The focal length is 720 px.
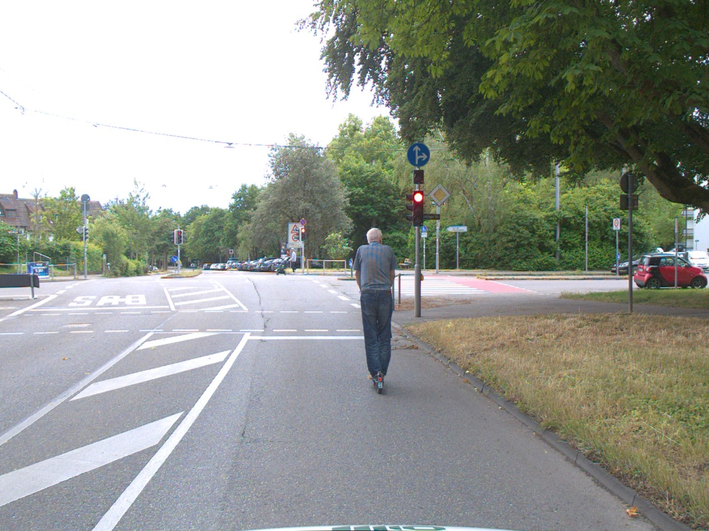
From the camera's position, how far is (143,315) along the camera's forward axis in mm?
19073

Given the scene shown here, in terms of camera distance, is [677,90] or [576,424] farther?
[677,90]

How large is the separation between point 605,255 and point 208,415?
46.5m

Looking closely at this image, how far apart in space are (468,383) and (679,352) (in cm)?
250

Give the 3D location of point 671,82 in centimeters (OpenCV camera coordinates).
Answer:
(493, -271, 1111)

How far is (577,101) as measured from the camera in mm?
11830

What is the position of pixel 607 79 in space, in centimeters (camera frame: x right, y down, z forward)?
(338, -237, 956)

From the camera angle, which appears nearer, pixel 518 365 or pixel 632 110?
pixel 518 365

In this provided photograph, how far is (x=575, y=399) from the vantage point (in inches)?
263

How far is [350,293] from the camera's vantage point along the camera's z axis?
92.2ft

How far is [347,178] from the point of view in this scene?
67.9 metres

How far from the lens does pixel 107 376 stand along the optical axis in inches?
371

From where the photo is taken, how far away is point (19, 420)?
6.88m

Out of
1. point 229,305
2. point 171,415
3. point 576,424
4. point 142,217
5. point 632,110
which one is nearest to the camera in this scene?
point 576,424

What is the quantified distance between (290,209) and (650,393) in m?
53.3

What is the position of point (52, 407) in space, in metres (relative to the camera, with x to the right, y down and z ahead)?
(-3.12, 1.40, 7.39)

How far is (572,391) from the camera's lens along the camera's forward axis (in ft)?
23.4

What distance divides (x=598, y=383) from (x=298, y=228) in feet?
174

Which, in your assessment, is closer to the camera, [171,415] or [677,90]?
[171,415]

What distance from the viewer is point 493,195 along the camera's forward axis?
48905mm

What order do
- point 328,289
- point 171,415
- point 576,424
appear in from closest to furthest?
point 576,424
point 171,415
point 328,289

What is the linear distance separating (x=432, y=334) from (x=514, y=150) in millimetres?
11162

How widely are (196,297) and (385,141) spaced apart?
56.1 meters
